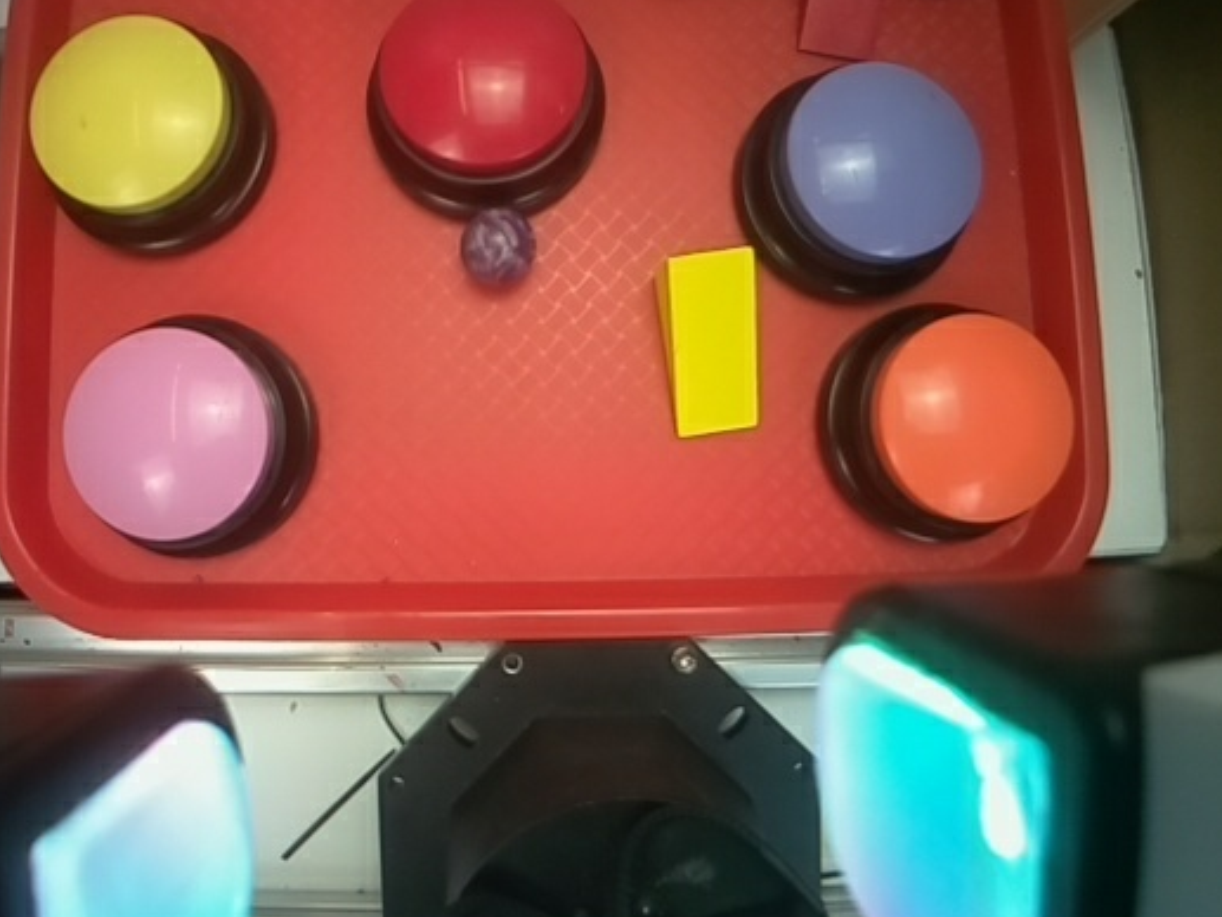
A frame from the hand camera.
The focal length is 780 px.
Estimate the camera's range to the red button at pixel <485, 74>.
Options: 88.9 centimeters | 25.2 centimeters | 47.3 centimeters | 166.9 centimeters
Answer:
25.2 centimeters
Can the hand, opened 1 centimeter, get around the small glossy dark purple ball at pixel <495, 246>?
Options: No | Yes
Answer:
No
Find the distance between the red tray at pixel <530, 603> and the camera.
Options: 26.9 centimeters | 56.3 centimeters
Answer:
26.9 centimeters
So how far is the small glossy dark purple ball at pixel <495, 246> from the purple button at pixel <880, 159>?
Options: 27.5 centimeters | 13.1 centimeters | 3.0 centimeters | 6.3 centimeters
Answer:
13.1 centimeters
